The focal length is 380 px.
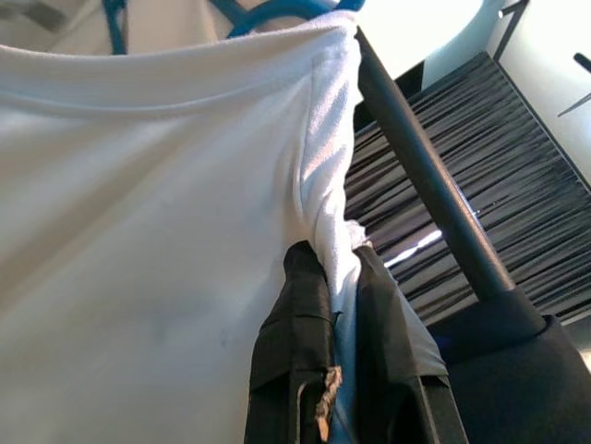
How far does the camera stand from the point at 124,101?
0.131 meters

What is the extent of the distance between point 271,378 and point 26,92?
14.0cm

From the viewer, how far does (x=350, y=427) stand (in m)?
0.069

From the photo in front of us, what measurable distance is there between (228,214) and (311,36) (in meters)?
0.062

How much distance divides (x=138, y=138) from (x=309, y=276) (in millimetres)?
92

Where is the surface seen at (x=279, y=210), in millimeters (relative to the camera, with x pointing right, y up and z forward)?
(-5, 2, 113)

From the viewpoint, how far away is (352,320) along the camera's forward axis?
0.074 meters

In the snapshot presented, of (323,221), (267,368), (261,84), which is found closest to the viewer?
(267,368)

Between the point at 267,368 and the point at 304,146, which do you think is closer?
the point at 267,368

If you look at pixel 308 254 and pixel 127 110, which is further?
pixel 127 110

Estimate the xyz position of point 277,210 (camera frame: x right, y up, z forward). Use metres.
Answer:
(-0.006, 0.002, 0.114)

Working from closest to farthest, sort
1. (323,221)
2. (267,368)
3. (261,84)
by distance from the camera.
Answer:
(267,368) → (323,221) → (261,84)

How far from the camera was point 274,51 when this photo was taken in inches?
4.64

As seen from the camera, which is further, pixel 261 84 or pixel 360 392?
pixel 261 84

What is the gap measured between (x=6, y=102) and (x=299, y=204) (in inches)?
4.81

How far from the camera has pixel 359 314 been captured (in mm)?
73

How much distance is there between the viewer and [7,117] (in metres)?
0.138

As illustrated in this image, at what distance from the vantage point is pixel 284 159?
11.4 centimetres

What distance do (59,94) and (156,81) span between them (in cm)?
4.0

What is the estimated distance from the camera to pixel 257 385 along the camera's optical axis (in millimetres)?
62

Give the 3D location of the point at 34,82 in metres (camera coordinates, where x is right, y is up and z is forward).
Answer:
(-0.094, 0.049, 0.134)

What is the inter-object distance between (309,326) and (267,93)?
0.083m

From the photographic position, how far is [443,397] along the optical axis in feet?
0.203
